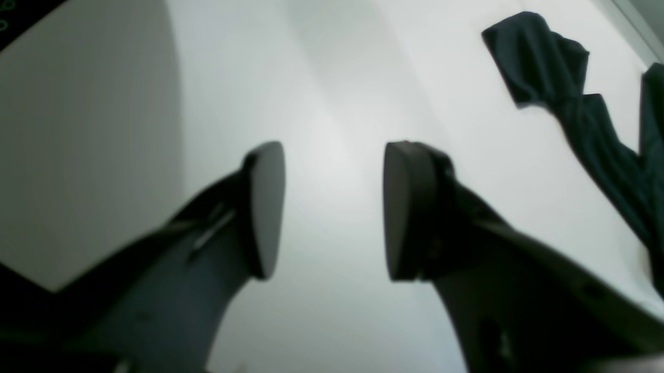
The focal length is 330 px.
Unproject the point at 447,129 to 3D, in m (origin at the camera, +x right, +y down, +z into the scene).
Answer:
(0.107, -0.053, 0.300)

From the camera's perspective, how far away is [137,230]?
181mm

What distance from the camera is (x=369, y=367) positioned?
0.212 meters

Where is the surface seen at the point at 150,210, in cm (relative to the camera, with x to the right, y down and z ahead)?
(-10.2, 1.4, 18.7)

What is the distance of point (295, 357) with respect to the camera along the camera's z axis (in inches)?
7.77

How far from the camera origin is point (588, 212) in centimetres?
35.3

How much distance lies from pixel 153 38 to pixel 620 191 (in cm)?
50.0

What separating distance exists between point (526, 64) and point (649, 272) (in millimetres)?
283

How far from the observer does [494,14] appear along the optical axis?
382 mm

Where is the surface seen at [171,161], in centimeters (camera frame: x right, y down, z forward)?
(-9.6, -1.5, 19.8)

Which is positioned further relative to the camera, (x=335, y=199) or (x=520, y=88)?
(x=520, y=88)

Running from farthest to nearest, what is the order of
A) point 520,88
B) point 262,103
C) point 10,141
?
point 520,88 → point 262,103 → point 10,141

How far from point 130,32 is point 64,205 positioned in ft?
0.376

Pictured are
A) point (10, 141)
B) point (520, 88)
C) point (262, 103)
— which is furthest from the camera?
point (520, 88)

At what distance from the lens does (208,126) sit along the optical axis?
21.2 cm

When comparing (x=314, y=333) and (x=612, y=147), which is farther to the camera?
(x=612, y=147)

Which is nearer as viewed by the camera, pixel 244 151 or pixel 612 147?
pixel 244 151

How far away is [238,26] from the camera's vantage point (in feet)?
0.790

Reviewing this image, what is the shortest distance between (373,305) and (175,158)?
0.160m

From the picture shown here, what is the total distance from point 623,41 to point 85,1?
70.7cm

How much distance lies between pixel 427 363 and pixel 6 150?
11.02 inches

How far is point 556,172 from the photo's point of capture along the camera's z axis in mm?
348

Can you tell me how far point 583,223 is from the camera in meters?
0.344
